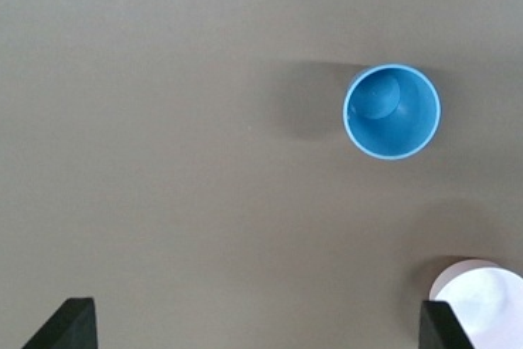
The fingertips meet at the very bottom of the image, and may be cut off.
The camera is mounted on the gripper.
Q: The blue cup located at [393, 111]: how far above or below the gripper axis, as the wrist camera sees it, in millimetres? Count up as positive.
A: 40
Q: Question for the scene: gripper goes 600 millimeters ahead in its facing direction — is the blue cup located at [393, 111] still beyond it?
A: No
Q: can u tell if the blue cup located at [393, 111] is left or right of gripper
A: right
